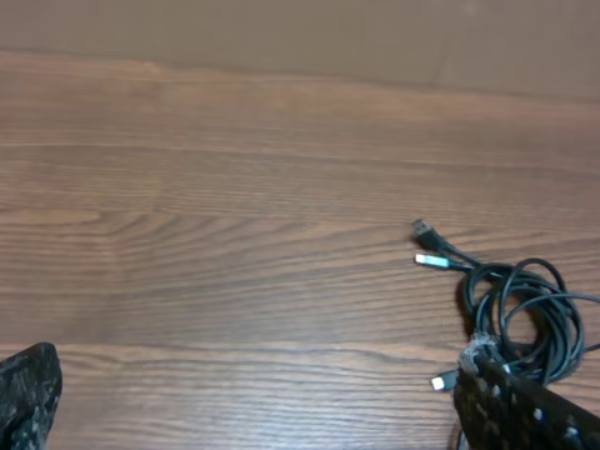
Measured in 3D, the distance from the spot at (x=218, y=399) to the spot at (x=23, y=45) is 0.484 m.
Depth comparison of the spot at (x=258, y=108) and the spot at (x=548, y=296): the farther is the spot at (x=258, y=108).
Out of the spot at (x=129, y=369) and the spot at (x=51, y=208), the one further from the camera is the spot at (x=51, y=208).
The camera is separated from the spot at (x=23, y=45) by 0.466 m.
